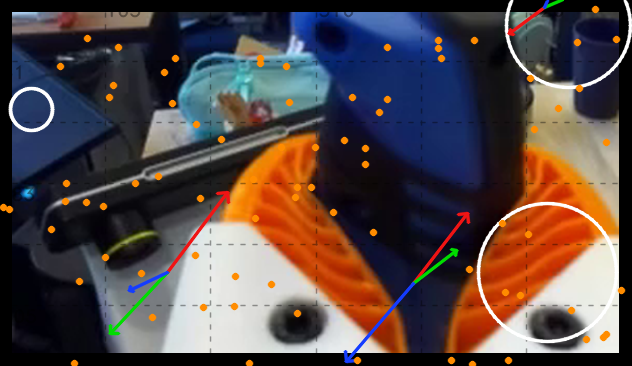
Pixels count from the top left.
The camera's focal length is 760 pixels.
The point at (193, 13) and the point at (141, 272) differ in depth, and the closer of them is the point at (141, 272).
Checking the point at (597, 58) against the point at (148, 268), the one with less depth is the point at (148, 268).
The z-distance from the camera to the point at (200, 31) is 112.4 inches.
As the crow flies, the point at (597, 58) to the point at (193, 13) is 91.9 inches.
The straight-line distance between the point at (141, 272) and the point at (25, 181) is 25.6 inches.
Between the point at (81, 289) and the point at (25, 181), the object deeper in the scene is the point at (25, 181).
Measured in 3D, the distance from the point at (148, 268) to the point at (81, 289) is 1.6 inches.
